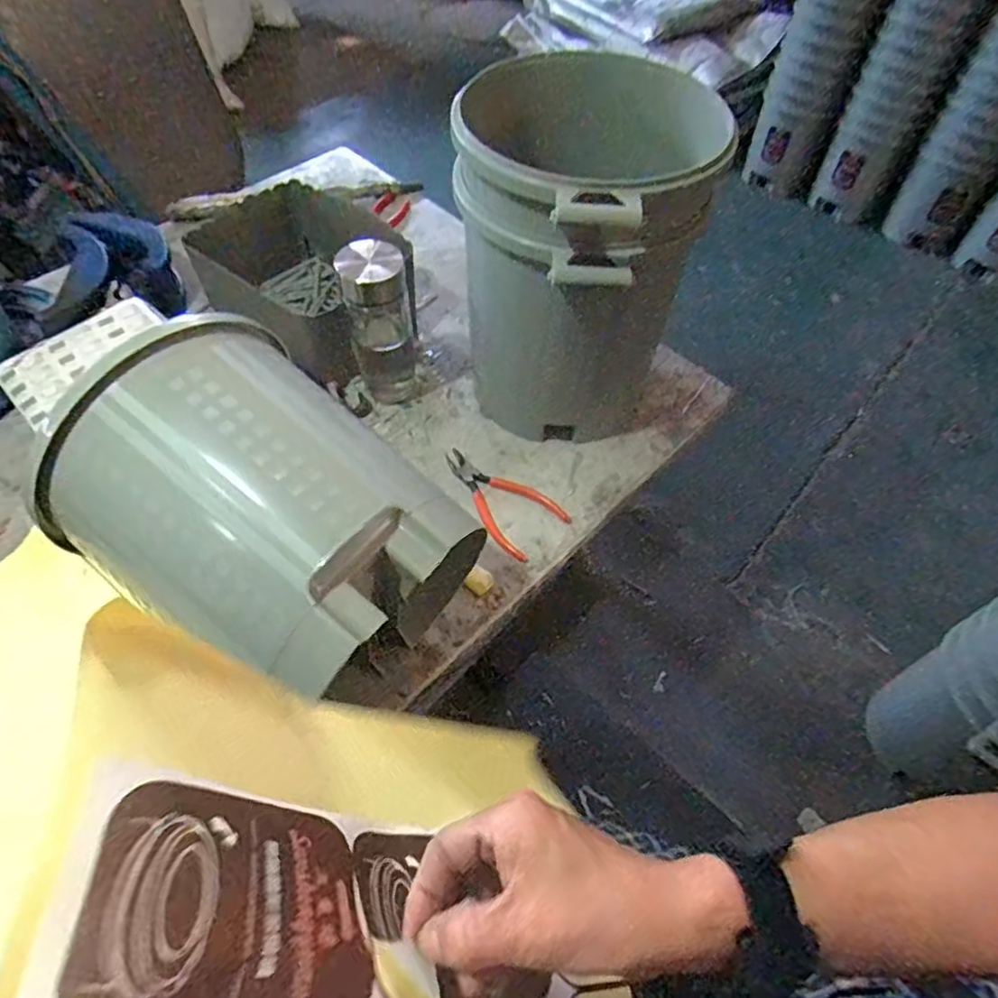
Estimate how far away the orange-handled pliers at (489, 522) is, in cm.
68.0
